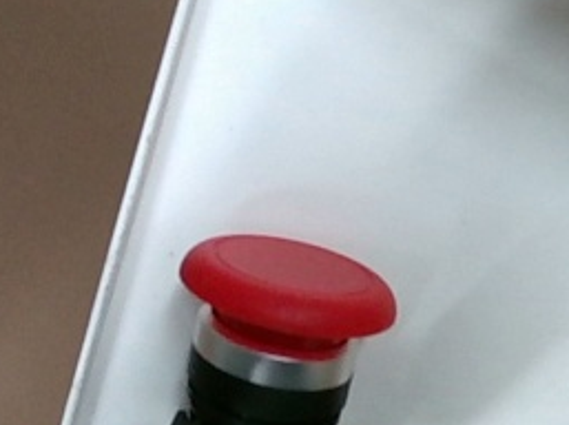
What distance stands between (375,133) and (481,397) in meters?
0.061

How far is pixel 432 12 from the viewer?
16.0 centimetres

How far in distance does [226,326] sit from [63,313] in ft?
0.637

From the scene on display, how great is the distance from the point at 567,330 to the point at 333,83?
0.233 ft

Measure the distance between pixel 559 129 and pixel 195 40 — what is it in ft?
0.238

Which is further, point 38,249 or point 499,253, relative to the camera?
point 38,249

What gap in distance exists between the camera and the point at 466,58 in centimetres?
16.3

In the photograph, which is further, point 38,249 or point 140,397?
point 38,249

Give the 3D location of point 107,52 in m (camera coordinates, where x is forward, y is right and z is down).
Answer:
(0.308, -0.064, -0.058)

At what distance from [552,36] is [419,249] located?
0.049 meters

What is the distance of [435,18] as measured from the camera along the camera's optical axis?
161 mm

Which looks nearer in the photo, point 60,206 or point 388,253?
point 388,253

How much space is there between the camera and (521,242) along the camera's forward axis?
0.565 ft

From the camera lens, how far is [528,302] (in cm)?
17.5

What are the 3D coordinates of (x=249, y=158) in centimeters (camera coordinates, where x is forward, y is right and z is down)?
(16.3, -0.7, -1.0)

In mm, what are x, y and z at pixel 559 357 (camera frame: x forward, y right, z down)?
(178, 57, 30)

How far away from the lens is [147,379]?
16.8 centimetres

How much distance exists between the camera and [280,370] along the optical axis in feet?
0.472

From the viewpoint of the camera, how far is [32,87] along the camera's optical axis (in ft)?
1.019

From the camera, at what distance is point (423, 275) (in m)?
0.174

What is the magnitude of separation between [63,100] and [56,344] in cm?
9.3
